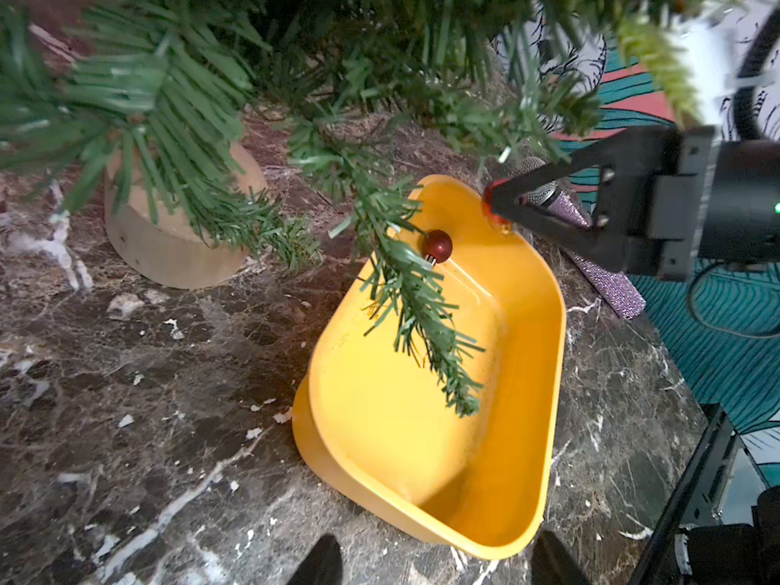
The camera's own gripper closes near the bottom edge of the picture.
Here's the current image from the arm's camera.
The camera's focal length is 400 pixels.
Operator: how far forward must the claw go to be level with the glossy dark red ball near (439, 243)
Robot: 28.0cm.
